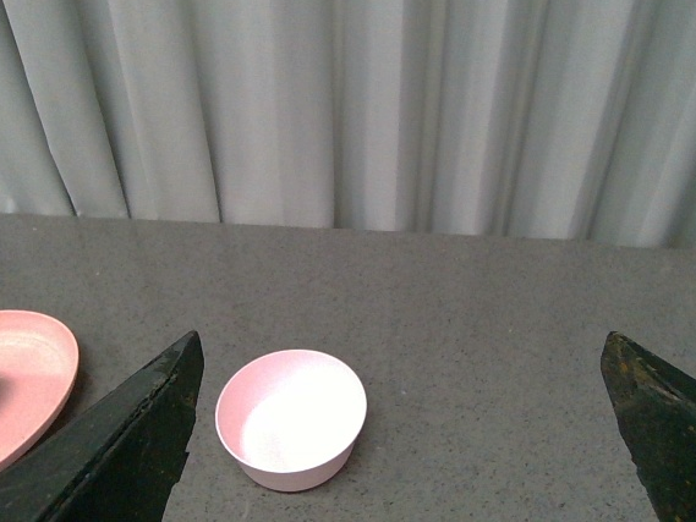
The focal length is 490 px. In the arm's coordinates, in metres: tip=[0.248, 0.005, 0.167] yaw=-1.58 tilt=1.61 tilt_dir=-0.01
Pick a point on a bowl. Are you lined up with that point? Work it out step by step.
Bowl: pixel (292, 418)
Where the gripper would land if lowered vertically: below the image
Offset right in the image ≈ -0.070 m
Offset up in the image ≈ 0.234 m
Image right, in the arm's axes = (cos(yaw), sin(yaw)) = (cos(-1.58), sin(-1.58)) = (-0.009, -1.000)
Image up, in the arm's axes = (-sin(yaw), cos(yaw)) = (1.000, -0.009)
Move = offset right × image right + offset up × image up = -0.070 × (-0.009, -1.000) + 0.234 × (1.000, -0.009) = (0.235, 0.068) m
New position = tip + move = (0.248, 0.005) + (0.235, 0.068) = (0.483, 0.073) m
Distance to move = √(0.235² + 0.068²) = 0.245 m
Lined up (within 0.02 m)? 0.245 ≥ 0.02, so no
